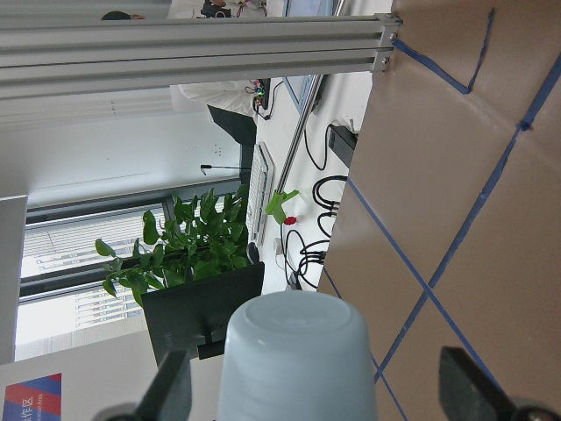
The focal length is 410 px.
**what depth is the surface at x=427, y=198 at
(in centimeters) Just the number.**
51.2

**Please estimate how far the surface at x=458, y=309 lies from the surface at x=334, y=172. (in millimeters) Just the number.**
468

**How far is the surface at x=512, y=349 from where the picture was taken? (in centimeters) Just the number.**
42.6

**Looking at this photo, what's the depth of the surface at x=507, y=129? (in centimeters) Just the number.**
38.6

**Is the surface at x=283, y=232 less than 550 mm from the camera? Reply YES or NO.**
NO

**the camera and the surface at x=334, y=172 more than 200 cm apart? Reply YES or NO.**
NO

